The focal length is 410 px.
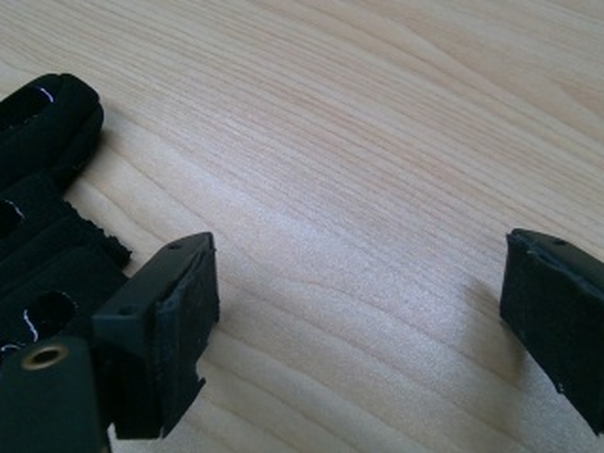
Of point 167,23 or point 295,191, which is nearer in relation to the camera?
point 295,191

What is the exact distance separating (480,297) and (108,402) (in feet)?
0.290

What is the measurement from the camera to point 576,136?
13.2 centimetres

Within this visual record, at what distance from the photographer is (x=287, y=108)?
14.4cm

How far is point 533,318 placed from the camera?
0.080m

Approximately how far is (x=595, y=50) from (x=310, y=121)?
0.117 m

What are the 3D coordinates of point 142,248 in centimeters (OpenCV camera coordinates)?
(-4.5, 0.6, 11.8)

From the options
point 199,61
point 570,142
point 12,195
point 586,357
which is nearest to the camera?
point 586,357

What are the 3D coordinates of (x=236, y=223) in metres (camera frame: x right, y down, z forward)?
(-0.019, -0.001, 0.121)

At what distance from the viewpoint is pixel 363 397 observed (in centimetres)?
9.5

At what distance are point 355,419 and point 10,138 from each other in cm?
11.9

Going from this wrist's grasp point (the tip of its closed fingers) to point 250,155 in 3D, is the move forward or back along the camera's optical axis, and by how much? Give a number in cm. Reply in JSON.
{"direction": "forward", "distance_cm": 2.2}

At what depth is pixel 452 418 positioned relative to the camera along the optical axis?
0.092 m

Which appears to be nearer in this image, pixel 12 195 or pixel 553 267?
pixel 553 267

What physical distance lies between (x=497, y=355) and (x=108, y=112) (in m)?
0.144

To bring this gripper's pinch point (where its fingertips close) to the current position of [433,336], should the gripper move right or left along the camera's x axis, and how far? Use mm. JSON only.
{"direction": "right", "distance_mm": 18}

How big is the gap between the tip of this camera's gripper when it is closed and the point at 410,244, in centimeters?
1.7

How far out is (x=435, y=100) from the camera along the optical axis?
0.143 meters

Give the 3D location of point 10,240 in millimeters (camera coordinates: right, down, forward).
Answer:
(-72, 4, 105)

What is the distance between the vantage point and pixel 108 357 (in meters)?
0.062

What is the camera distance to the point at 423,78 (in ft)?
0.489

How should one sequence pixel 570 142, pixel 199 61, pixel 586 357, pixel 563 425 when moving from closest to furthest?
pixel 586 357, pixel 563 425, pixel 570 142, pixel 199 61

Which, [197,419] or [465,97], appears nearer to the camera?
[197,419]

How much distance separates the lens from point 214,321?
10.2 cm

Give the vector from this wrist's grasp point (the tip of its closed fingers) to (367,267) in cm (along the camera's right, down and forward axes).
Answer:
(0.3, 0.3, 0.0)

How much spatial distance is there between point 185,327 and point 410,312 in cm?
5.9

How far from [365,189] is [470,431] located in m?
0.070
